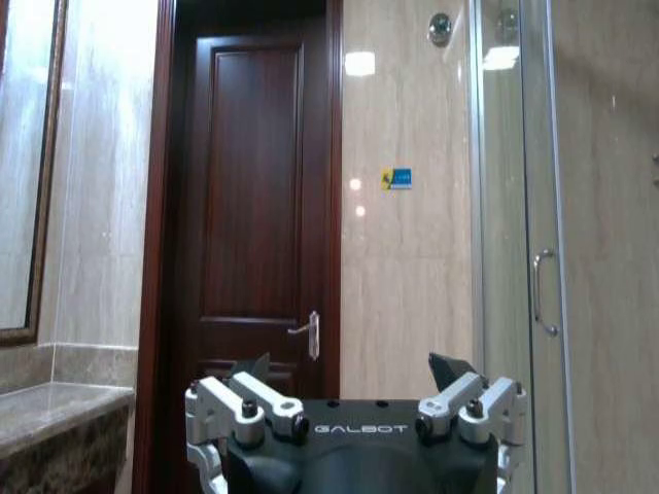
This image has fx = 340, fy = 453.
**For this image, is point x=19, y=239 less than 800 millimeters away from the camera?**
no

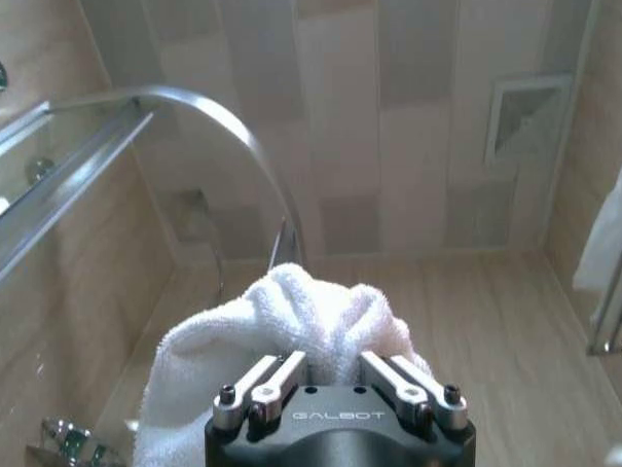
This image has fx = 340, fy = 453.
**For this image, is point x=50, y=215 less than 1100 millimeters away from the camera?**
yes

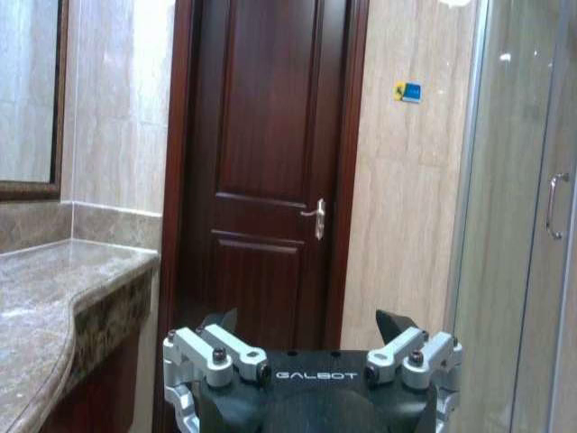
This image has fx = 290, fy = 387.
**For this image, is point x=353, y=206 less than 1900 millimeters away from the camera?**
yes

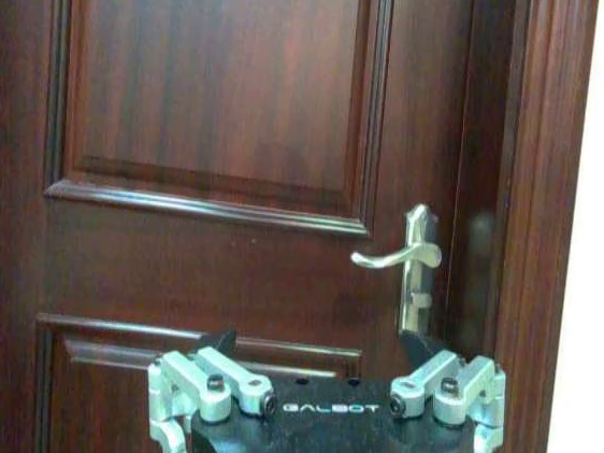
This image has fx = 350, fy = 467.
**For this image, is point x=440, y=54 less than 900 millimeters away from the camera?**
yes

